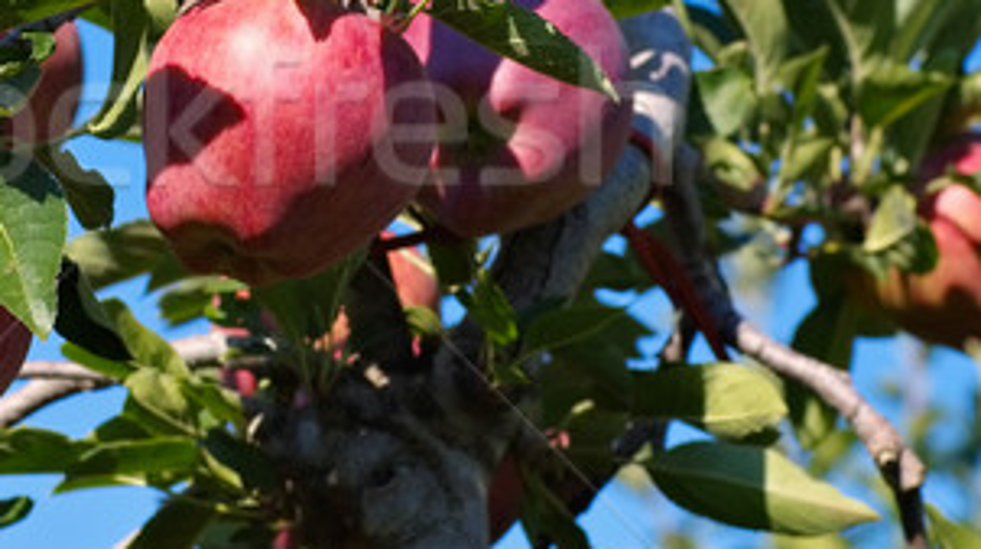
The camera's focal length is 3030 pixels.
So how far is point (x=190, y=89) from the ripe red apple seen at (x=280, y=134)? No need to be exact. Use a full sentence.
As the crow flies, point (x=190, y=89) to the ripe red apple seen at (x=280, y=134) is 0.03 m.

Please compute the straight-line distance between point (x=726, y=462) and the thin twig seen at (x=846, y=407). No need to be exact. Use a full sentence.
The 3D distance between point (x=726, y=462) and the thin twig seen at (x=846, y=407) comes to 0.05 m.

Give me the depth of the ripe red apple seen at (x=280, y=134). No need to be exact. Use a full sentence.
The image puts the ripe red apple seen at (x=280, y=134) at a depth of 0.80 m.

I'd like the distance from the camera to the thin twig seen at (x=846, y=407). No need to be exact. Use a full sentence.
From where the picture was taken, the thin twig seen at (x=846, y=407) is about 1.02 m away.

